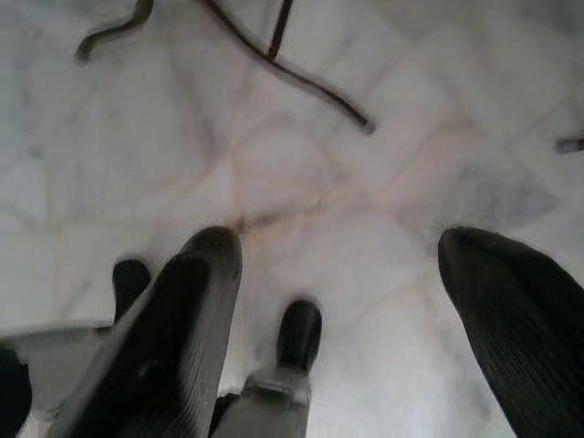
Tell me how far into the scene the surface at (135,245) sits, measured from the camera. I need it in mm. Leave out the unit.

697

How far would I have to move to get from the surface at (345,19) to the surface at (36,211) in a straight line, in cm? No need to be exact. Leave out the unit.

76

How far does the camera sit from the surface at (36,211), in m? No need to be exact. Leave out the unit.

0.73

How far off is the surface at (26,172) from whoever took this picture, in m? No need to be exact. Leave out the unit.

0.77

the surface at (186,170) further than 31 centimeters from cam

Yes

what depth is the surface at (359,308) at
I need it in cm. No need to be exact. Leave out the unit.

65

